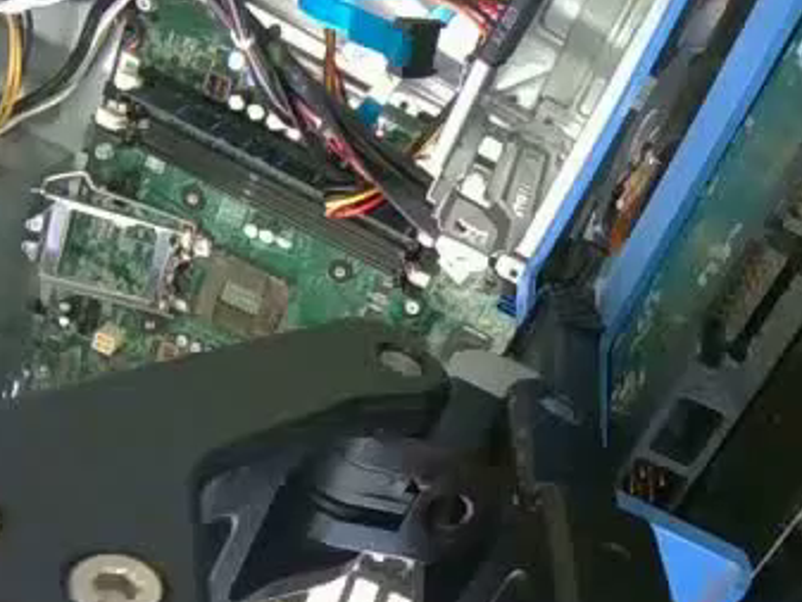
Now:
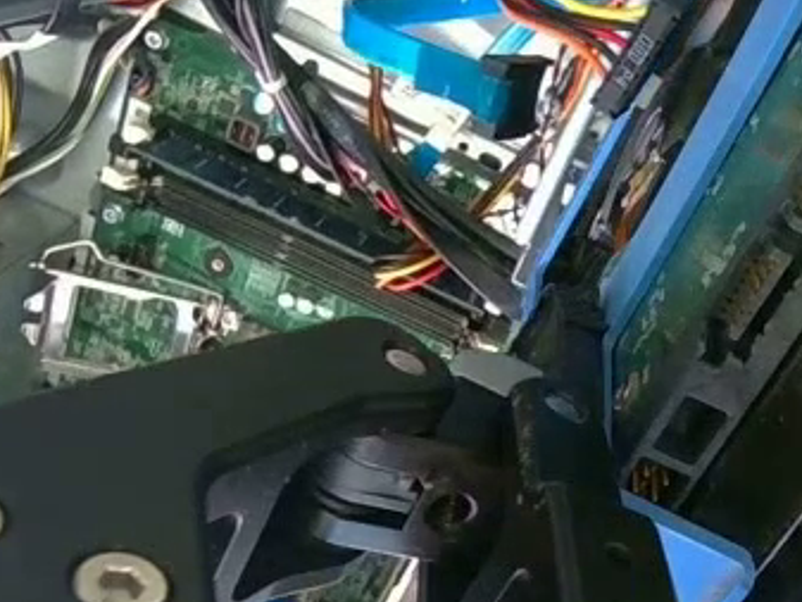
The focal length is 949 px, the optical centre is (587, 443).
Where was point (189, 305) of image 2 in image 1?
[167, 233]
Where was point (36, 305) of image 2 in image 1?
[36, 226]
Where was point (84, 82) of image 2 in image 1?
[83, 36]
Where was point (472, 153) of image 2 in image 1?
[411, 111]
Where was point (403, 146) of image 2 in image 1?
[352, 101]
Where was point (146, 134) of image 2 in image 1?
[135, 82]
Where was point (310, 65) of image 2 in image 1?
[275, 29]
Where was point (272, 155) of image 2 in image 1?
[242, 105]
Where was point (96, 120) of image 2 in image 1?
[92, 69]
